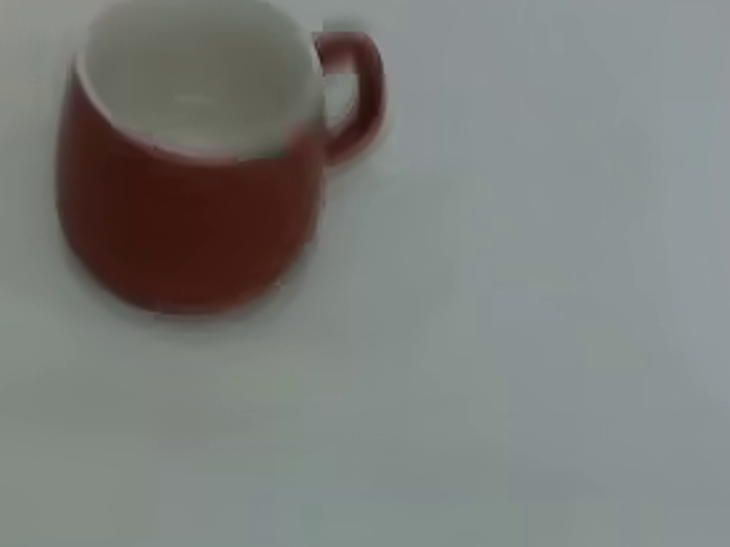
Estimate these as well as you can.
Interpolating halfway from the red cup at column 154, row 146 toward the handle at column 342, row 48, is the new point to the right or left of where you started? Right
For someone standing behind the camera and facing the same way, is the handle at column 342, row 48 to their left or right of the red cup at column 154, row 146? Right
